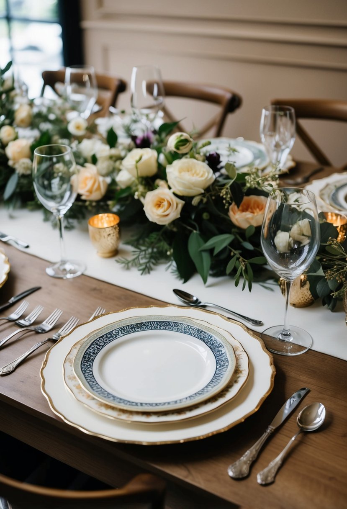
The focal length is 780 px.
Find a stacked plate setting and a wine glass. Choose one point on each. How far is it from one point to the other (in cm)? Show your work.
Stacked plate setting: pixel (156, 375), depth ~ 104.7 cm
Wine glass: pixel (289, 256), depth ~ 107.1 cm
Difference in the image plane ~ 24.3 cm
Depth difference = 107.1 - 104.7 = 2.4 cm
Straight-line distance = sqrt(difference in the image plane**2 + depth difference**2) = sqrt(24.3**2 + 2.4**2) = 24.4 cm
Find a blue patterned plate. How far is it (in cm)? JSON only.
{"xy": [153, 364], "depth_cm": 106.7}
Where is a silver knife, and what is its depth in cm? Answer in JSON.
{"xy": [254, 450], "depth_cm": 94.1}
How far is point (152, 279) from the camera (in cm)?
132.9
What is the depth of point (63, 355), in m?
1.079
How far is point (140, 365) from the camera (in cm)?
106.2
